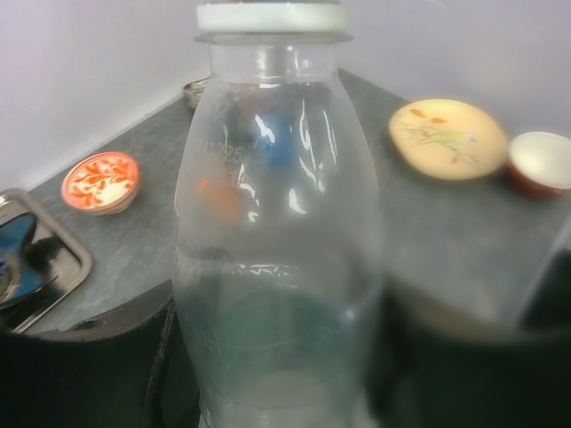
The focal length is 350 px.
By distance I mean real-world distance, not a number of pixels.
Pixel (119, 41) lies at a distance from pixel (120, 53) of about 2 centimetres.
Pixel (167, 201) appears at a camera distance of 58 centimetres.
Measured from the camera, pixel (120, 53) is 63 centimetres away.
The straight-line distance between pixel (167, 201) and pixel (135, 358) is 55 centimetres.
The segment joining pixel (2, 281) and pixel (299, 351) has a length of 55 centimetres.
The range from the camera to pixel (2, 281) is 47 centimetres.
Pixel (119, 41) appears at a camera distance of 61 centimetres.
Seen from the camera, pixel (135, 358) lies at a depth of 7 centimetres.
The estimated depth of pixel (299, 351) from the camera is 8 centimetres.
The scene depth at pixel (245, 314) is 8 centimetres.
